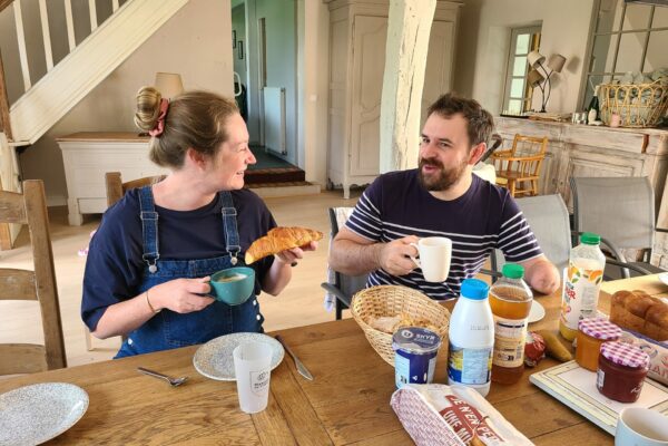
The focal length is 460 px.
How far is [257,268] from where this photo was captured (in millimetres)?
1464

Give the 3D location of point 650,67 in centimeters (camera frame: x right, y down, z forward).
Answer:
(290, -142, 420)

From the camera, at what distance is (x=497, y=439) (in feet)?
2.45

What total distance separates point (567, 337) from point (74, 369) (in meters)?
1.17

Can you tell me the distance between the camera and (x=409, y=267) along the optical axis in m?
1.26

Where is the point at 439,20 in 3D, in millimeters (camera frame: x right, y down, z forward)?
(1308, -2511, 5707)

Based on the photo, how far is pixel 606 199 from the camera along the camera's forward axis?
243cm

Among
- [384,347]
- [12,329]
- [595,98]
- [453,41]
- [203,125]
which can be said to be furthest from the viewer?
[453,41]

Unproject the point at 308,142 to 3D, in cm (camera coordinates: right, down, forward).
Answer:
(-33, -106, 604)

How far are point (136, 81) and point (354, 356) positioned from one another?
4.92 m

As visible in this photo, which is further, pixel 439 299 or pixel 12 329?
pixel 12 329

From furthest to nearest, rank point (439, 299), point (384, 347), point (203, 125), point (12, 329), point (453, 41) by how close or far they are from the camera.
point (453, 41) > point (12, 329) > point (439, 299) > point (203, 125) > point (384, 347)

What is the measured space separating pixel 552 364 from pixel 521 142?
4.14m

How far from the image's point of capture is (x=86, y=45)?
4023mm

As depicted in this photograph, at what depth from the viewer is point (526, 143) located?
15.5 feet

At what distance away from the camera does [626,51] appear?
14.2 feet

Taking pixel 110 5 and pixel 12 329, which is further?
pixel 110 5

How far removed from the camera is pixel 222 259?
1295 mm

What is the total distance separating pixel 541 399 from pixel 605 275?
1539 mm

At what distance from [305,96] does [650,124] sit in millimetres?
3713

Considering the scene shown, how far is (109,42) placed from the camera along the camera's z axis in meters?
4.09

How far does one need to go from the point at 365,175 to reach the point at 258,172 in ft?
4.54

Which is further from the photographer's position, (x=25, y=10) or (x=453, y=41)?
(x=453, y=41)
